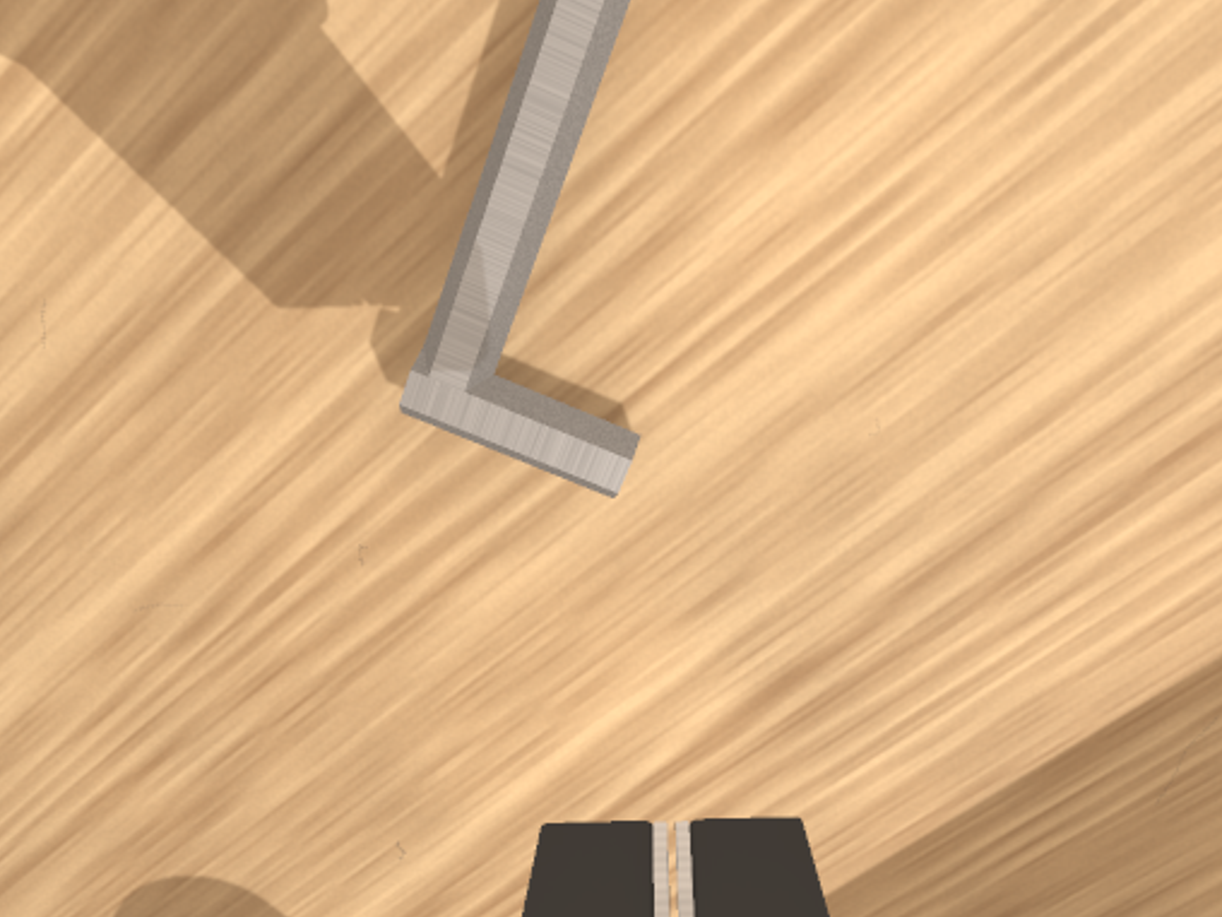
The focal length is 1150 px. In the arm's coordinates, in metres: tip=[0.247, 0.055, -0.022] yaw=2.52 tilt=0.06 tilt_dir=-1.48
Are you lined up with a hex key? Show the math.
Hex key: at (525, 210)
Going straight down, the gripper lands at: (681, 597)
Gap right in the picture ≈ -0.017 m
Gap up in the picture ≈ 0.051 m
Picture right, in the arm's axes = (cos(yaw), sin(yaw)) = (cos(2.52), sin(2.52)) = (-0.813, 0.582)
Picture up, in the arm's axes = (-sin(yaw), cos(yaw)) = (-0.582, -0.813)
Move = gap right × picture right + gap up × picture up = -0.017 × (-0.813, 0.582) + 0.051 × (-0.582, -0.813) = (-0.016, -0.051) m
Goal = tip + move = (0.247, 0.055) + (-0.016, -0.051) = (0.231, 0.004) m
Distance to move = √((-0.016)² + (-0.051)²) = 0.053 m
Lined up (within 0.02 m)? 0.053 ≥ 0.02, so no
